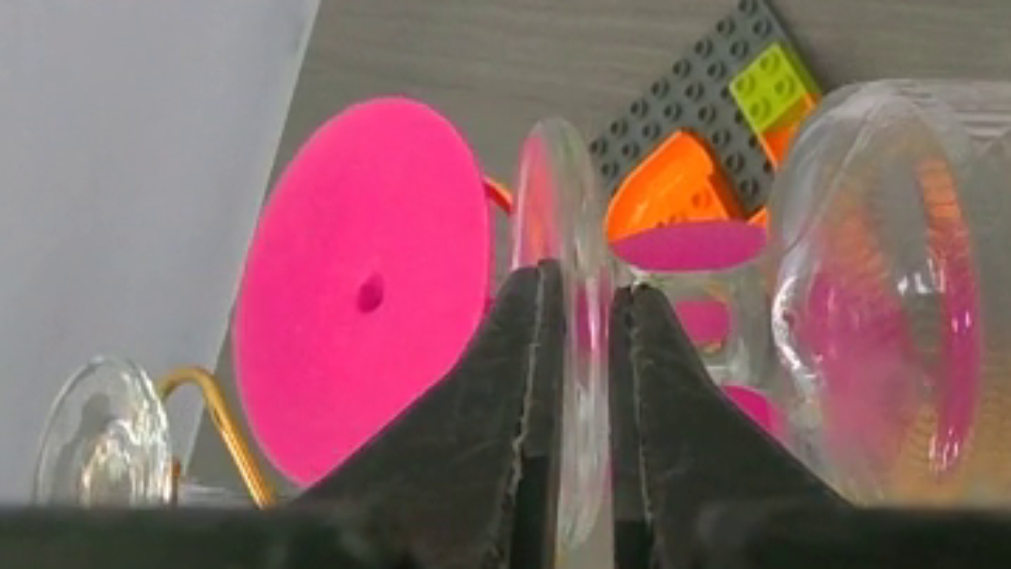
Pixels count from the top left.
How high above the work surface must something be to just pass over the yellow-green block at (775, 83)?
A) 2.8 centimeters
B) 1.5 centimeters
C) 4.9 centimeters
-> A
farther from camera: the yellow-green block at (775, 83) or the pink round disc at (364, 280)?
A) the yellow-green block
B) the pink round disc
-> A
